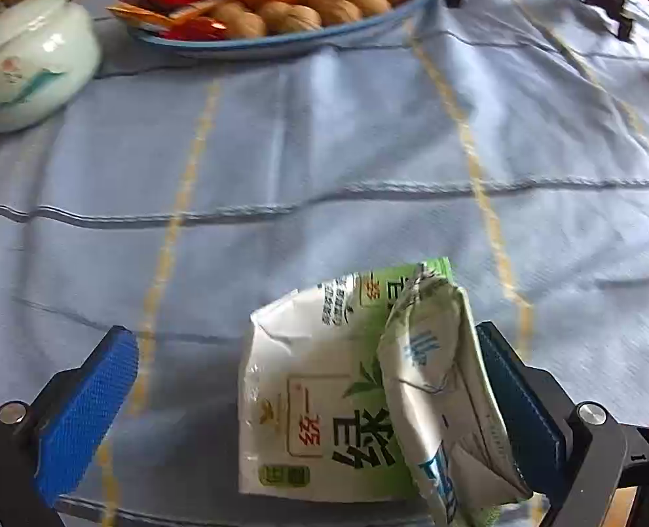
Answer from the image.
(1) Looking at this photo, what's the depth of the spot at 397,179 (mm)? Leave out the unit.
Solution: 197
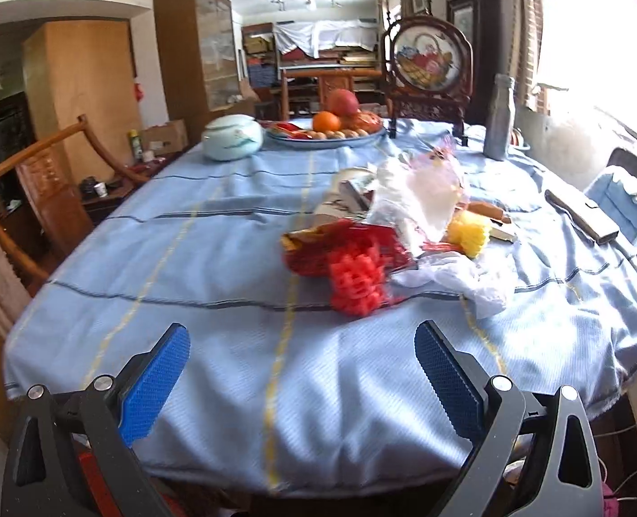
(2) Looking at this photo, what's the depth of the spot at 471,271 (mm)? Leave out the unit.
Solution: 211
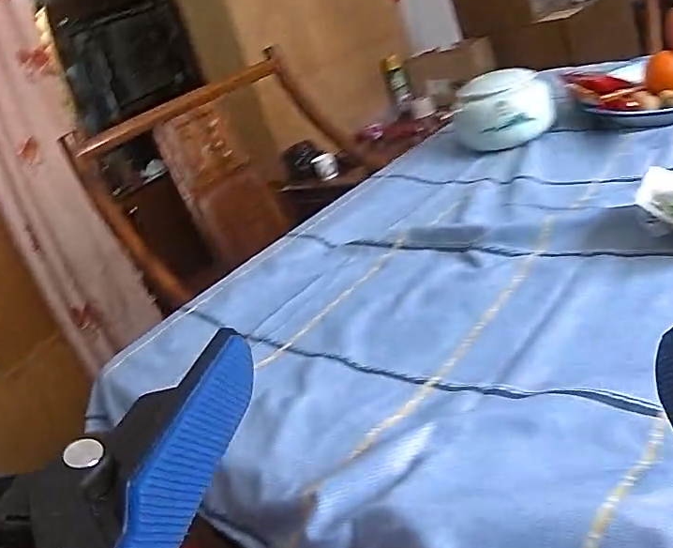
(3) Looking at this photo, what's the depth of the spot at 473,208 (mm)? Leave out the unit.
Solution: 570
